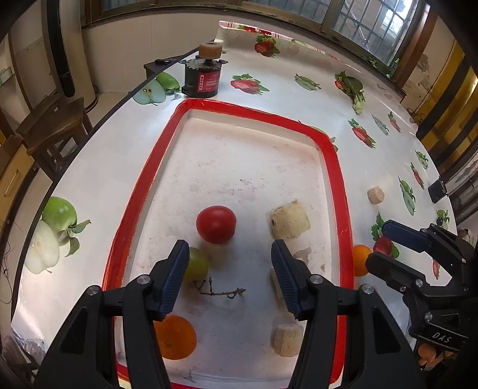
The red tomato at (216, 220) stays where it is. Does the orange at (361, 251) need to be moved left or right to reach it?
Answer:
left
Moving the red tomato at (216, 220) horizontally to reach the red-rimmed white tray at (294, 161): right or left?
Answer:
right
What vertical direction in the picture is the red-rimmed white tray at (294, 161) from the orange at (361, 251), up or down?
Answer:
up
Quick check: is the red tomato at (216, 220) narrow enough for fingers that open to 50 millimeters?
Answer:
yes
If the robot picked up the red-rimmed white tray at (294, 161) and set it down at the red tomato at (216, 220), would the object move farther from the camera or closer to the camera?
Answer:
closer
